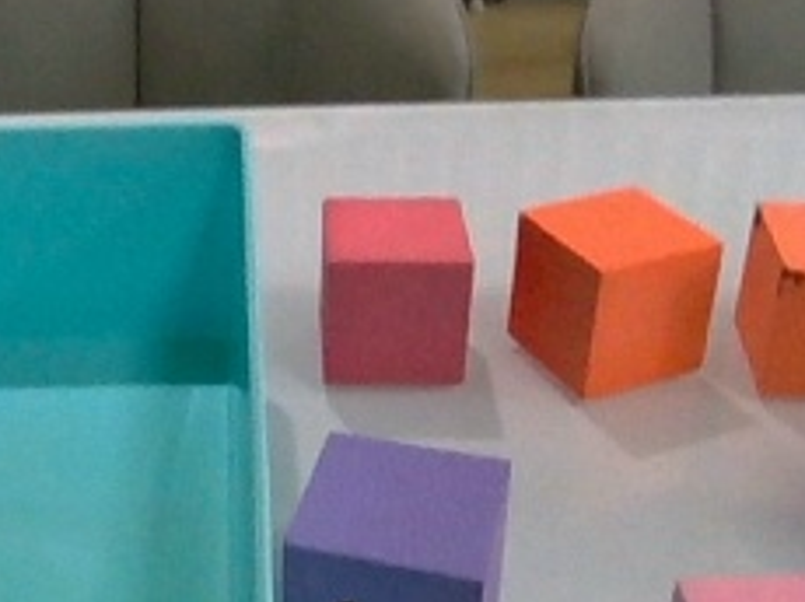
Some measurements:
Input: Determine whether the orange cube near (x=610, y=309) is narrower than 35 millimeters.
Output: No.
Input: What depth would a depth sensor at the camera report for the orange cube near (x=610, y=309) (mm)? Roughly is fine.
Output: 546 millimeters.
